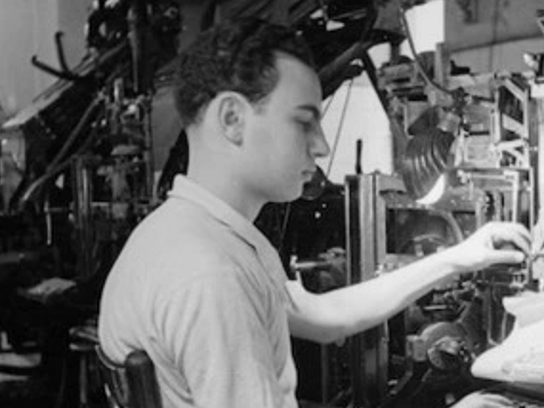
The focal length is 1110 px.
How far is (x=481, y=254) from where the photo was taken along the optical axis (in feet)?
8.55

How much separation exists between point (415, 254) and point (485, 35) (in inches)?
107

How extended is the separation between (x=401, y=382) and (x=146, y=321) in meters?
1.16

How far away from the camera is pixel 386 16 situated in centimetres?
435

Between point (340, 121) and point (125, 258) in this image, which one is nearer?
point (125, 258)

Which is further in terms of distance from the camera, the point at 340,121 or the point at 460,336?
the point at 340,121

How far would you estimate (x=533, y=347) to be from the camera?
7.33 ft

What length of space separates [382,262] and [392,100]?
61cm

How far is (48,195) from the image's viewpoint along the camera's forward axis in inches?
264

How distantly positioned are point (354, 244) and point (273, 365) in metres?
1.17

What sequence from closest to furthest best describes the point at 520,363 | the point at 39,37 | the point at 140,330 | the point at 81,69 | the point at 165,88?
the point at 140,330 → the point at 520,363 → the point at 165,88 → the point at 81,69 → the point at 39,37

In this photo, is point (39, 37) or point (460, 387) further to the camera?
point (39, 37)

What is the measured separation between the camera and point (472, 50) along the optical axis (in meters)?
5.48

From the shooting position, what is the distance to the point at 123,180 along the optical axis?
530cm

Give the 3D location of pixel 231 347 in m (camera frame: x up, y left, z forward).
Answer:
(-0.22, 0.06, 1.72)

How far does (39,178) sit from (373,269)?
14.2 ft

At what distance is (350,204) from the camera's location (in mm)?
2946

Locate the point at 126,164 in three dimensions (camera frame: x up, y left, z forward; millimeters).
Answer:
(175, 655, 5198)

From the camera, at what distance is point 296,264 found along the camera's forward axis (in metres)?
3.40

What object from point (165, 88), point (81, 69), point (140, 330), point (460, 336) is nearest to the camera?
point (140, 330)

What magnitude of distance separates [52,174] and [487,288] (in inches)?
158

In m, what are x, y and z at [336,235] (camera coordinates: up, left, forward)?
(-0.11, -0.23, 3.96)

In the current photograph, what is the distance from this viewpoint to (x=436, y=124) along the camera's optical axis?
10.2ft
